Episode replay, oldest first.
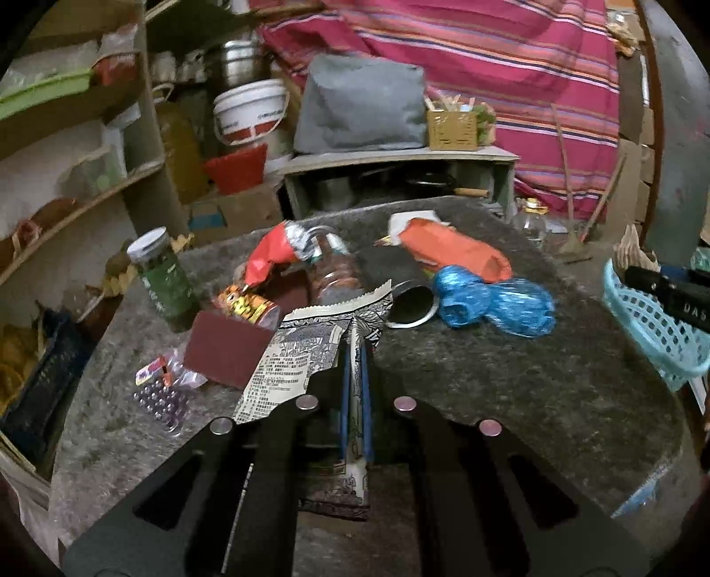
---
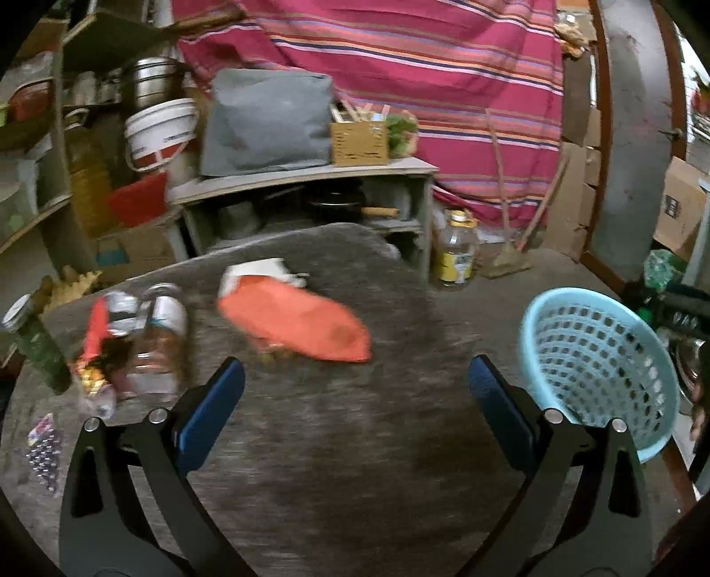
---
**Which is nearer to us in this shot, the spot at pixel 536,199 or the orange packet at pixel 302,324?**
orange packet at pixel 302,324

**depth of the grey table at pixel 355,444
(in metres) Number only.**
0.171

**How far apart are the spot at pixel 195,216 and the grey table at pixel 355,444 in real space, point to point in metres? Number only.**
0.808

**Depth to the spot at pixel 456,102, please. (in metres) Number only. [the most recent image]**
0.970

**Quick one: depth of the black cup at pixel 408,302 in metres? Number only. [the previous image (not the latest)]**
0.269

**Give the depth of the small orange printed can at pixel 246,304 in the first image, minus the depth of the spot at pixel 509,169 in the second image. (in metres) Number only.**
-0.864

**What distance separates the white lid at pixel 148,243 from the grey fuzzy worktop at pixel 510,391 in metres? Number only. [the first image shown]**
0.394

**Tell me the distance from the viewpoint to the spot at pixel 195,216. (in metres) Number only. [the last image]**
0.728

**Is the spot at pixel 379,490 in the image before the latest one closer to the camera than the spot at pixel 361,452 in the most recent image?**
Yep.

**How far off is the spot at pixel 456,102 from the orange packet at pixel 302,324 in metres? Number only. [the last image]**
1.216

